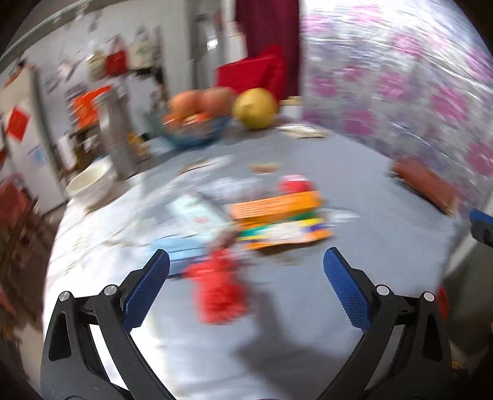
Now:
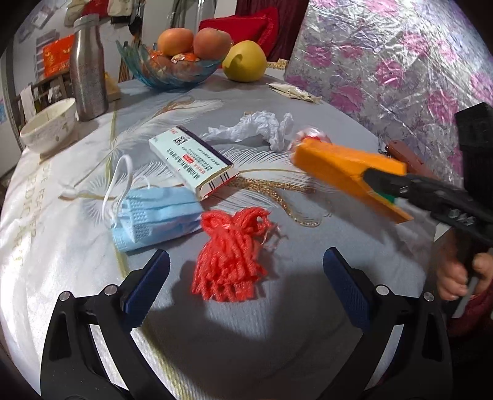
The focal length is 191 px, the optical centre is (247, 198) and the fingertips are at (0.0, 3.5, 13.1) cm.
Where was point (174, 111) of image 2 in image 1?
[192, 171]
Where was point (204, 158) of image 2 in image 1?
[209, 220]
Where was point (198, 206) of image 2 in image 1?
[204, 251]
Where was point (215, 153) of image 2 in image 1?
[220, 213]
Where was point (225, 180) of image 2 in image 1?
[226, 234]
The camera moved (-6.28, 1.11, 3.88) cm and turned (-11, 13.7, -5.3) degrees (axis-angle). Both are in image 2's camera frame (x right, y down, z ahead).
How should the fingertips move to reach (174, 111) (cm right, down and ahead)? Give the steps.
Same point in image 1: (192, 171)
Lens distortion: too large to triangulate
Estimated depth ≈ 27.4 cm
Right of the camera ≈ -11.9 cm
Down from the camera ≈ -14.3 cm
From the fingertips = (right, down, depth) - fingertips = (-11.9, -14.3, 27.4) - (0.0, 3.5, 13.1) = (-11.9, -17.8, 14.3) cm
Would closing now pinch that exact spot? no
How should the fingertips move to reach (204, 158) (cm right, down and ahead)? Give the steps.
Same point in image 1: (209, 220)
Lens distortion: small
Corrected for the turn = (209, 220) rotated by (11, -13.7, 5.3) degrees = (158, 177)
Parallax in x = 158 - 204 = -46 px
Pixels from centre = 158 - 247 = -89 px
Depth = (focal length × move right - pixels from centre × move ahead) / parallax = (191 × (-6.28) - (-89) × 3.88) / (-46) = (-1199.48 - (-345.32)) / (-46) = -854.16 / (-46) = 18.6 cm
Right of the camera ≈ -4.3 cm
Down from the camera ≈ -4.0 cm
From the fingertips = (right, down, depth) - fingertips = (-4.3, -4.0, 18.6) - (0.0, 3.5, 13.1) = (-4.3, -7.5, 5.5) cm
Would closing now pinch that exact spot? no
